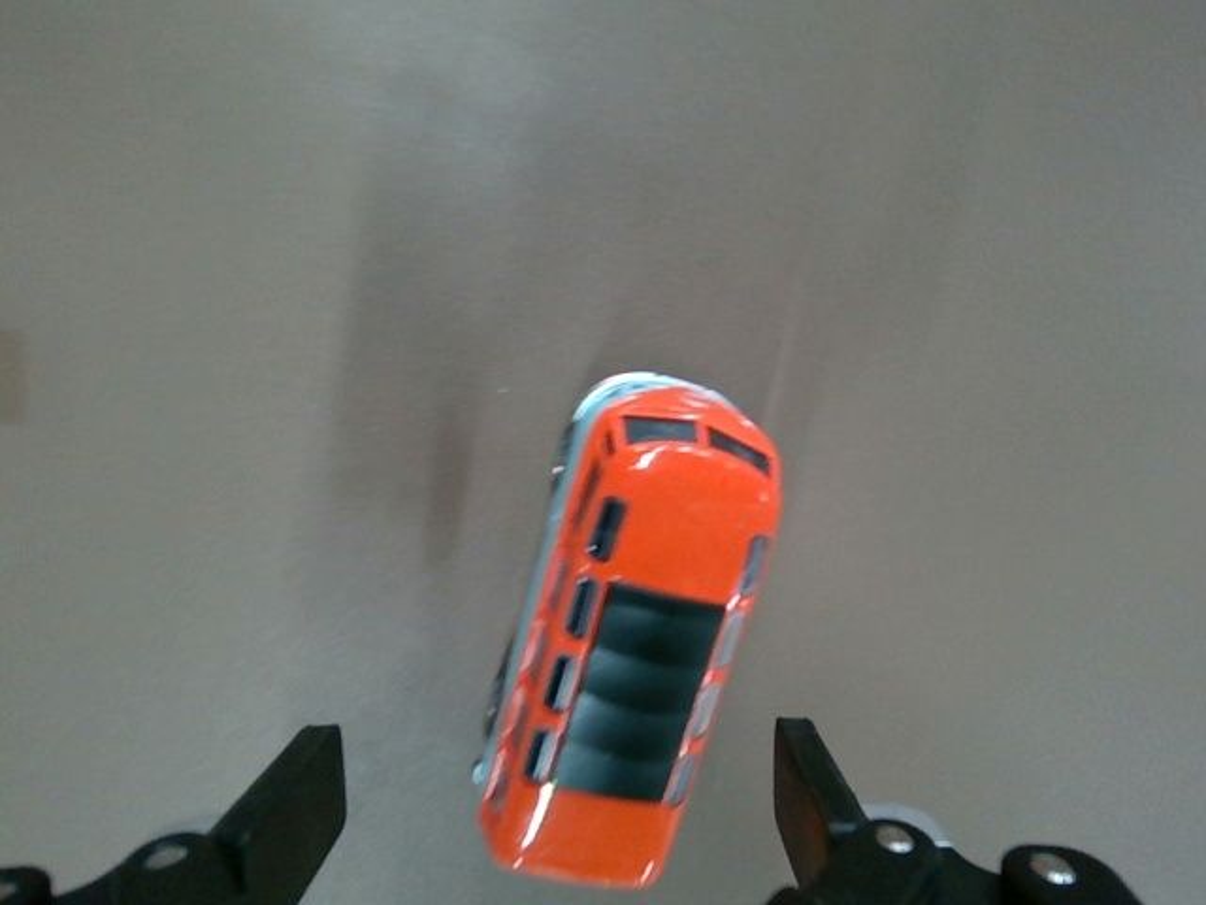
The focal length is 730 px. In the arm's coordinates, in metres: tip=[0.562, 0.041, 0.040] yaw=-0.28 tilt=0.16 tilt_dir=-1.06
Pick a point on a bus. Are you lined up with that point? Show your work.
Bus: pixel (630, 651)
Going straight down, the gripper lands at: (563, 736)
Error right in the image ≈ 0.016 m
Error up in the image ≈ 0.021 m
Image right, in the arm's axes = (cos(yaw), sin(yaw)) = (cos(-0.28), sin(-0.28)) = (0.961, -0.276)
Image up, in the arm's axes = (-sin(yaw), cos(yaw)) = (0.276, 0.961)
Move = error right · image right + error up · image up = 0.016 · (0.961, -0.276) + 0.021 · (0.276, 0.961) = (0.021, 0.016) m
Target = tip + move = (0.562, 0.041) + (0.021, 0.016) = (0.583, 0.057) m
Length of the move = √(0.021² + 0.016²) = 0.026 m
Lined up (within 0.02 m)? 0.026 ≥ 0.02, so no
